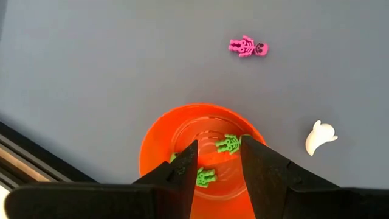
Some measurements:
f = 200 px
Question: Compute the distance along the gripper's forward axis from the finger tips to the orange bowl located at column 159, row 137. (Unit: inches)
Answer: 2.8 inches

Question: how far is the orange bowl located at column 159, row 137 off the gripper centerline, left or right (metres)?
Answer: 0.045 metres left

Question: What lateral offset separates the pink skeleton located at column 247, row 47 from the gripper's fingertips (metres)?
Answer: 0.036 metres right

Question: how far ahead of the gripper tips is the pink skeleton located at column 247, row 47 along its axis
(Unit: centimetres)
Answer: 8.9 centimetres

